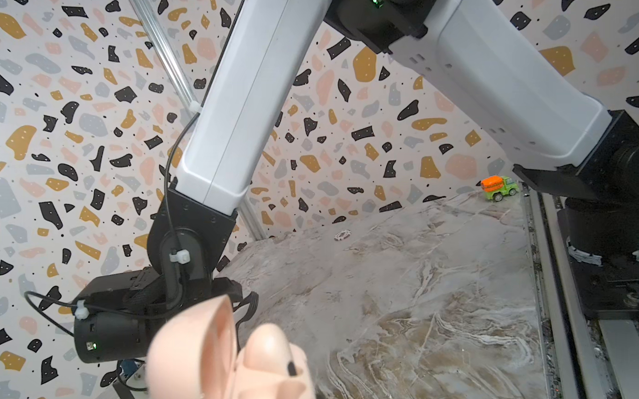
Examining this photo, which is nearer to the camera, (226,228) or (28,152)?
(226,228)

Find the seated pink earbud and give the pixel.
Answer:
(267, 346)

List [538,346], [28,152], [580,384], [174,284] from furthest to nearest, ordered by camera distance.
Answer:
1. [28,152]
2. [538,346]
3. [580,384]
4. [174,284]

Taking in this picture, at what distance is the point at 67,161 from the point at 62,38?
269mm

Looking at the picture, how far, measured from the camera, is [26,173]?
54.2cm

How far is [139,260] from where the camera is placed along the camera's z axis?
692 mm

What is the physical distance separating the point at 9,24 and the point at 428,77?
804 millimetres

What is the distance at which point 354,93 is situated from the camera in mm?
773

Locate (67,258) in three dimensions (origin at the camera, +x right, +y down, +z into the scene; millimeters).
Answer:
(-527, 113, 566)

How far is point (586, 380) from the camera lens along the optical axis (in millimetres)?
283

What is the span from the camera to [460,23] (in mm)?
274

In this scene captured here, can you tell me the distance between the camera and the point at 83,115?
0.663 meters

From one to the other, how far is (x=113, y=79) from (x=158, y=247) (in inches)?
28.48

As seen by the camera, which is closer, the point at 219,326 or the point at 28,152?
the point at 219,326

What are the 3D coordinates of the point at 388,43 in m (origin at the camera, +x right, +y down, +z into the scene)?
(0.056, -0.124, 0.302)

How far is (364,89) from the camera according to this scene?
763 mm

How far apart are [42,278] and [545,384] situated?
2.547ft

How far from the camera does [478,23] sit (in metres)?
0.280
